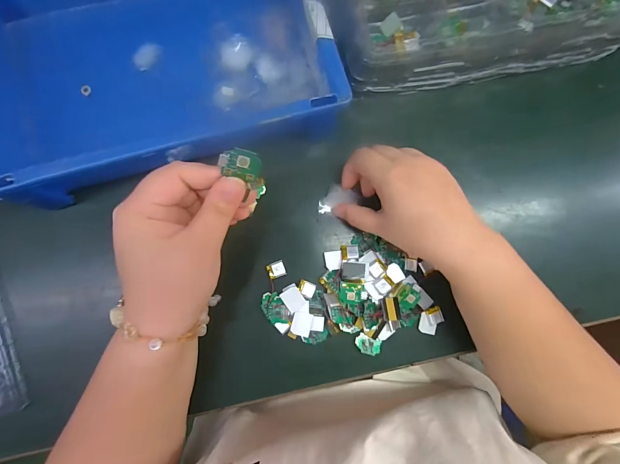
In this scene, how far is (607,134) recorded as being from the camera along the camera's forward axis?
371 millimetres

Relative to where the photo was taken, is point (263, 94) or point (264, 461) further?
point (263, 94)

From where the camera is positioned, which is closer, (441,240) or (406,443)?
(406,443)

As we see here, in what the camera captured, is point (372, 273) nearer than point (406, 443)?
No

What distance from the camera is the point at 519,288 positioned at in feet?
0.786

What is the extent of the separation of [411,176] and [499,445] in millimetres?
196

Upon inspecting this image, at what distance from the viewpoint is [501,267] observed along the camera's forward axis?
0.787ft

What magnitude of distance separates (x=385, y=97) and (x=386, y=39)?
0.055 m

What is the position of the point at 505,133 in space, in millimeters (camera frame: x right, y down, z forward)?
(225, -113, 373)

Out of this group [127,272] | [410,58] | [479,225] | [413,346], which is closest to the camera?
[127,272]

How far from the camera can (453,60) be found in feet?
1.020

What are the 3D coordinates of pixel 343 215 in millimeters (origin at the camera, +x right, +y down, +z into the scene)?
(32, -16, 316)

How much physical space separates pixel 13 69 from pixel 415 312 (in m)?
0.445

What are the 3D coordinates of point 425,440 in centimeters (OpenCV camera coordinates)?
(7.5, 13.6, 21.1)

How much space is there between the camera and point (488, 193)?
0.378 metres

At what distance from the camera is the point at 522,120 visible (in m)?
0.373

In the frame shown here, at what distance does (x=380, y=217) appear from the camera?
28.3 cm

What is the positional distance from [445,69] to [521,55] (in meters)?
0.087

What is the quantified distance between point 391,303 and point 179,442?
0.718 ft

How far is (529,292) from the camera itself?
24.2cm

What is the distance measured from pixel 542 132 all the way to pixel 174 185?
1.322 ft

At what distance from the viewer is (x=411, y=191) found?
25.9cm

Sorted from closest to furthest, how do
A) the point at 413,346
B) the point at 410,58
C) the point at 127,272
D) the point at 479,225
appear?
the point at 127,272
the point at 479,225
the point at 410,58
the point at 413,346
